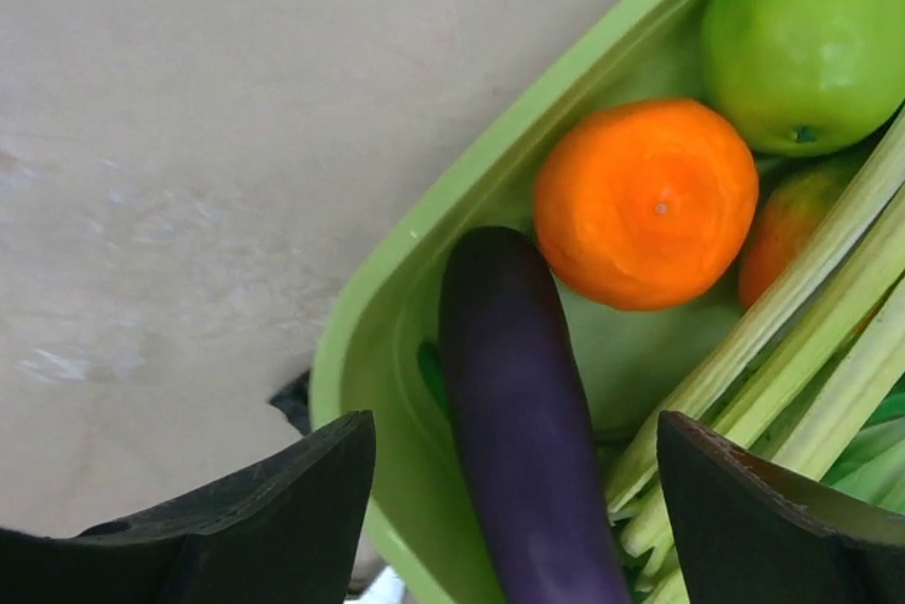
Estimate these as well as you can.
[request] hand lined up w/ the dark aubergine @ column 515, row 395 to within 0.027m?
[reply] No
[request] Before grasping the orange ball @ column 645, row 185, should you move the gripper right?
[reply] Yes
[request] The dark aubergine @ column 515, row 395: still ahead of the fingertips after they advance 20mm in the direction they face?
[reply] Yes
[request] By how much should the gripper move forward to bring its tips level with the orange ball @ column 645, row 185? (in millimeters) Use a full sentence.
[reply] The approach-axis offset between the TCP and the orange ball @ column 645, row 185 is 90mm.
